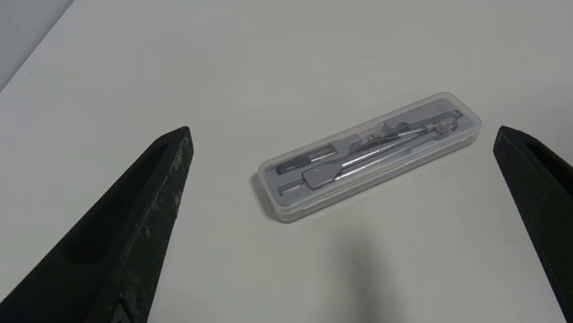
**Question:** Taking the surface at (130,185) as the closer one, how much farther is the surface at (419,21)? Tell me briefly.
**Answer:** 284 millimetres behind.

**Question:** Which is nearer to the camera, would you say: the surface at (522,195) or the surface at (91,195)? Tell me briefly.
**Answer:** The surface at (522,195), I think.

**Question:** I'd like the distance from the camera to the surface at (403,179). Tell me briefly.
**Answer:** 268 millimetres.

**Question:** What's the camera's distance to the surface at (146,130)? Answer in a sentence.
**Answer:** That's 335 millimetres.

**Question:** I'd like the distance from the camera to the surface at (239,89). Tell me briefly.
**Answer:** 353 millimetres from the camera.

